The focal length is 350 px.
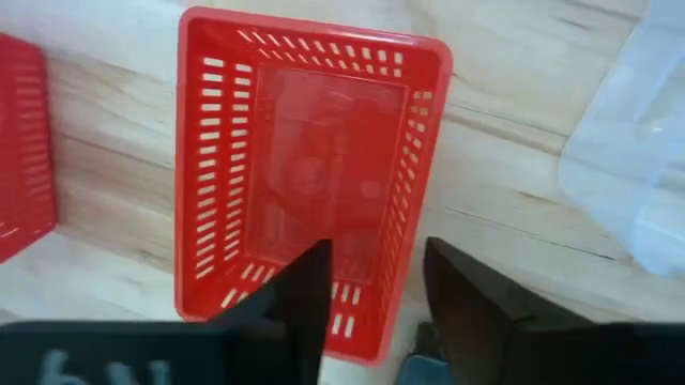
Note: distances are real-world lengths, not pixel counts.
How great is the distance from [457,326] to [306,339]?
0.04 meters

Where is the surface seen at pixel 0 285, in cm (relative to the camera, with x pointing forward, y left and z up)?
(29.1, 28.9, -7.7)

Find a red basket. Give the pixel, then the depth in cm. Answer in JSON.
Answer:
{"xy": [310, 171], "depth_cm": 21.5}

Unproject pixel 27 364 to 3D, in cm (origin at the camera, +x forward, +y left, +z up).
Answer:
(3.4, 3.1, -1.7)

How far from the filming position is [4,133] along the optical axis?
20.9 centimetres

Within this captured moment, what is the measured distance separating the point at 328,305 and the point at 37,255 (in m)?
0.31

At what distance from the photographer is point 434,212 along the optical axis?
219 mm

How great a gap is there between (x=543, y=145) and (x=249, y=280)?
19.3cm

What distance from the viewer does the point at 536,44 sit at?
19.0cm

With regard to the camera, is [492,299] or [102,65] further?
[102,65]

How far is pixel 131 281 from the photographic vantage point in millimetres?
268

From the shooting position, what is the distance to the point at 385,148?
8.02 inches

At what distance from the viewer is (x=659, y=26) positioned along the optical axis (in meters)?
0.18

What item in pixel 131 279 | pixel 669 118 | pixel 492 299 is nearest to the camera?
pixel 492 299

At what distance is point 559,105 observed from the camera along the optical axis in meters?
0.19

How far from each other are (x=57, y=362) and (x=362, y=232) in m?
0.19

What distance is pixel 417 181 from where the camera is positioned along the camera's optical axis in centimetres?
13.5

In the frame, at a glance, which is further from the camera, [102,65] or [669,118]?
[102,65]
